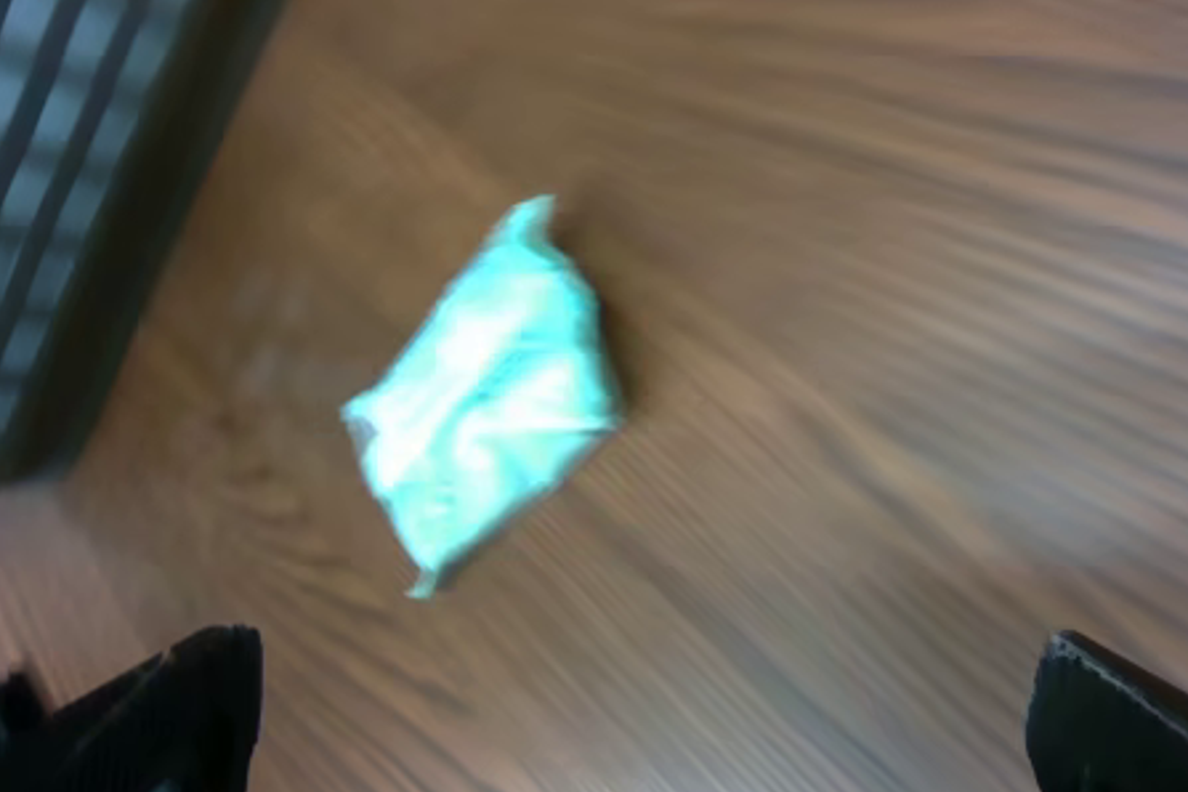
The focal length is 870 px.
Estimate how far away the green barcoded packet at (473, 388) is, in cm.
29.3
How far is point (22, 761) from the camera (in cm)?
6.4
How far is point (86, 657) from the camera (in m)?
0.428
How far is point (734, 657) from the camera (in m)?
0.256
